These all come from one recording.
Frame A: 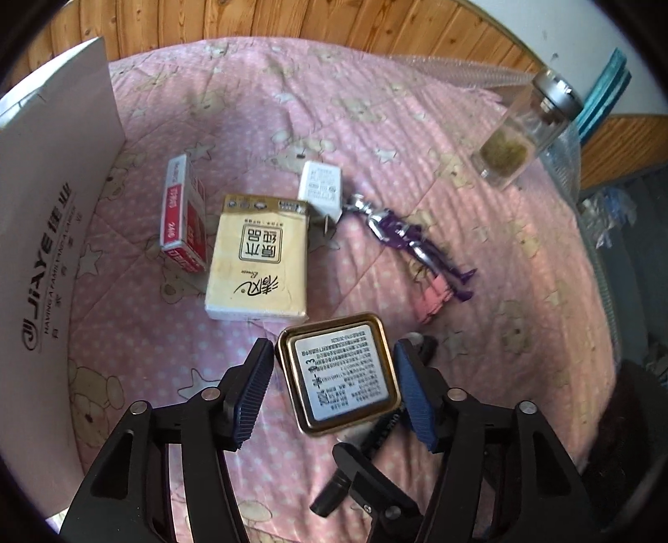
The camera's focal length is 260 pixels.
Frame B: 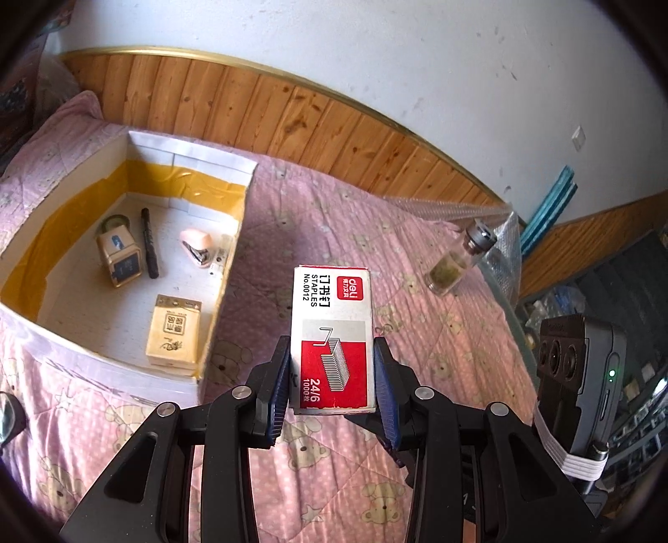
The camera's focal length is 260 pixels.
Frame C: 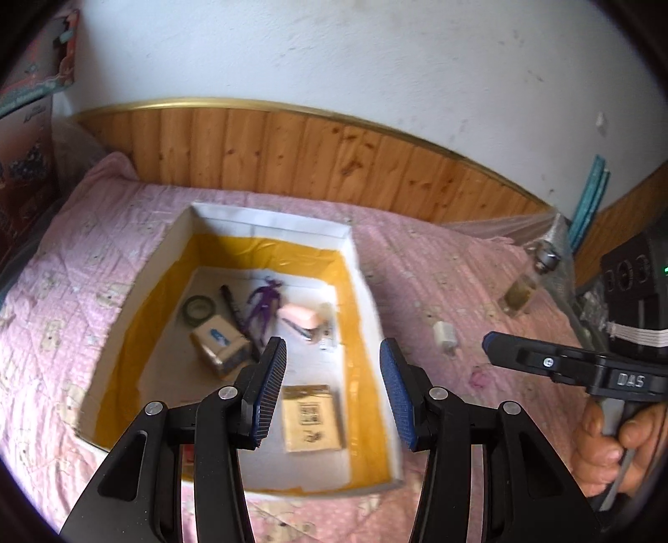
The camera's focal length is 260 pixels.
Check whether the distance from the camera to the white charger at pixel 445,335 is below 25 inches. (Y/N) Y
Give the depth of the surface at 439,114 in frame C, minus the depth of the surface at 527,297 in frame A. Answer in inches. 11.6 inches
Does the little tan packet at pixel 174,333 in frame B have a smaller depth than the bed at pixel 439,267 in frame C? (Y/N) Y
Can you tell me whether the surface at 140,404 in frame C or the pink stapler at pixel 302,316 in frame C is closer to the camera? The surface at 140,404 in frame C
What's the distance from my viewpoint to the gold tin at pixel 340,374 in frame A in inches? About 3.9 inches
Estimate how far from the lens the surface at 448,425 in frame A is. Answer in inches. About 2.6 inches
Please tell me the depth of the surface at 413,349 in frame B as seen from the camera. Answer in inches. About 15.7 inches
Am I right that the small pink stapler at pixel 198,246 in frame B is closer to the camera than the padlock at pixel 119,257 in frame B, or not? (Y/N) N
